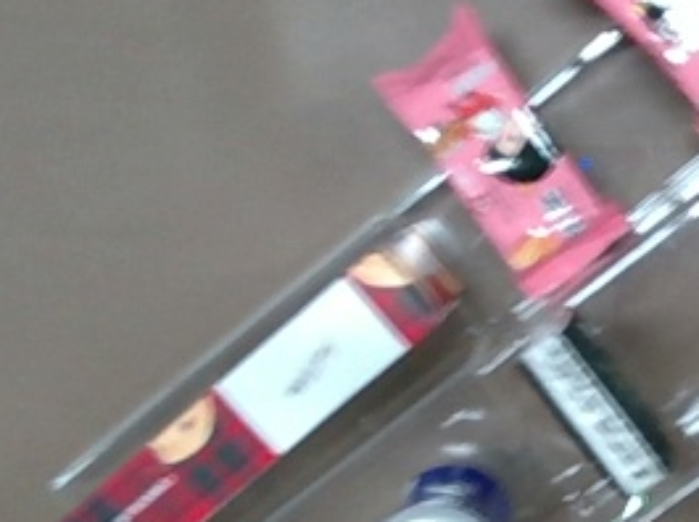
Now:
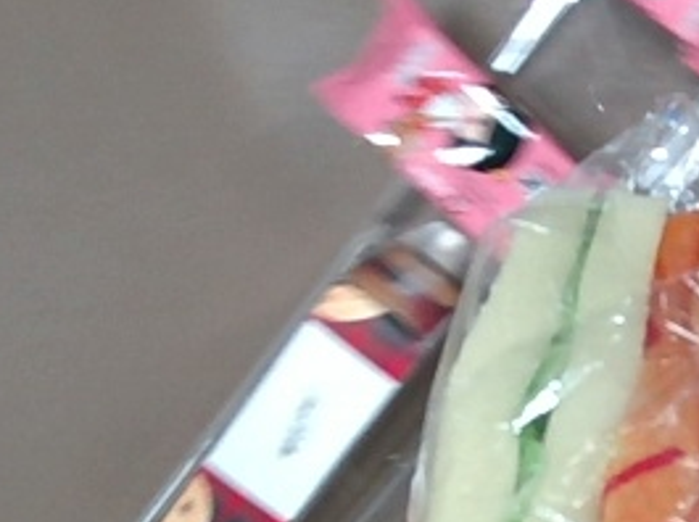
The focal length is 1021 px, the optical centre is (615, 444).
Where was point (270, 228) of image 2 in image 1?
[290, 193]
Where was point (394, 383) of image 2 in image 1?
[406, 347]
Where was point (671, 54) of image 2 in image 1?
[683, 118]
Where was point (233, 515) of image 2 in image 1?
[231, 439]
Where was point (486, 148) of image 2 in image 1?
[511, 162]
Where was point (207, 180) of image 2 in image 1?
[240, 139]
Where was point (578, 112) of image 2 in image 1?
[589, 149]
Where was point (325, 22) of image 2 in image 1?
[382, 24]
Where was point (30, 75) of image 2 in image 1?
[92, 9]
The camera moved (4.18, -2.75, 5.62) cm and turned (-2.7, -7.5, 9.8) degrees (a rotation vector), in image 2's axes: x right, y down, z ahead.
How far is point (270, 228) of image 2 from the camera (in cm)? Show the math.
In image 1: (290, 193)
Lens distortion: small
With the camera's turn undone = (290, 193) rotated by (2.7, 7.5, -9.8) degrees = (388, 198)
Shift in x = 388 − 270 = 118 px
Pixels from centre = 388 − 615 = -227 px
Depth = (focal length × move right − pixels from centre × move ahead) / shift = (1021 × 4.18 − (-227) × 5.62) / 118 = (4267.78 − (-1275.74)) / 118 = 5543.52 / 118 = 47.0 cm
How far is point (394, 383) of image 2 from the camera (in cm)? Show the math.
In image 1: (406, 347)
Lens distortion: small
With the camera's turn undone = (406, 347) rotated by (2.7, 7.5, -9.8) degrees = (524, 326)
Shift in x = 524 − 394 = 130 px
Pixels from centre = 524 − 615 = -91 px
Depth = (focal length × move right − pixels from centre × move ahead) / shift = (1021 × 4.18 − (-91) × 5.62) / 130 = (4267.78 − (-511.42)) / 130 = 4779.2 / 130 = 36.8 cm
